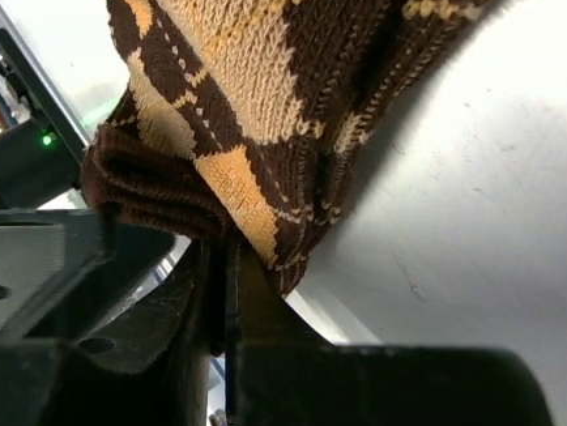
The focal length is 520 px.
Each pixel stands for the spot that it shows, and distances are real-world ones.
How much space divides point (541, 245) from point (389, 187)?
0.089 ft

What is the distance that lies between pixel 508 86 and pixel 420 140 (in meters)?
0.018

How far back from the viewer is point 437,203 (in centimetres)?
8.1

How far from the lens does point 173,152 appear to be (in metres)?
0.131

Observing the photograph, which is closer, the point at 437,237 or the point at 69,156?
the point at 437,237

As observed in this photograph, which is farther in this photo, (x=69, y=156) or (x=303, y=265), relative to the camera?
(x=69, y=156)

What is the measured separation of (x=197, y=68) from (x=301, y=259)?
0.050m

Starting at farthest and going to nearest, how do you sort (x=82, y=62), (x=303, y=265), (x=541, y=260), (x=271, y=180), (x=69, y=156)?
(x=69, y=156), (x=82, y=62), (x=303, y=265), (x=271, y=180), (x=541, y=260)

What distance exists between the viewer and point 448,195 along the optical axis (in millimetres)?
78

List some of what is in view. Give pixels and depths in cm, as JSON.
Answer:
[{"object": "sock", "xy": [258, 12], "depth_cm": 7.4}]

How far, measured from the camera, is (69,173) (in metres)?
0.378

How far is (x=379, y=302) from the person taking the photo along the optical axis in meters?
0.117

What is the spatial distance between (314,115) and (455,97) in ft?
0.071

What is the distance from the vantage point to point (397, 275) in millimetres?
104

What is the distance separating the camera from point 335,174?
9.2 centimetres

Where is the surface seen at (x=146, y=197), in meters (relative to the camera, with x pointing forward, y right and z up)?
(0.135, -0.037, 0.004)

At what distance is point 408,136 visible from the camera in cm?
7.8

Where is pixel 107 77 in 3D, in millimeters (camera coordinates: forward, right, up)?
(209, -74, 57)
